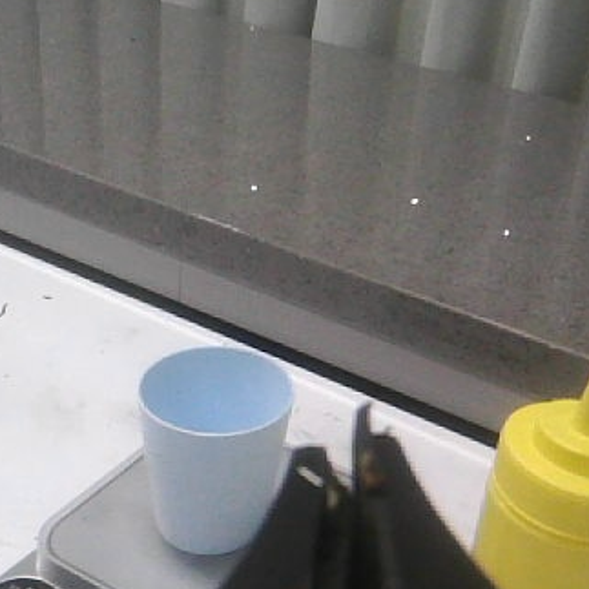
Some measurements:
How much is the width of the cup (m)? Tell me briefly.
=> 0.064 meters wide.
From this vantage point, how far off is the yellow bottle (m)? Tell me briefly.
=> 0.333 meters from the camera.
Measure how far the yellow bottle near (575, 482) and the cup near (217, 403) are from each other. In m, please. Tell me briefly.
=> It comes to 0.195 meters.
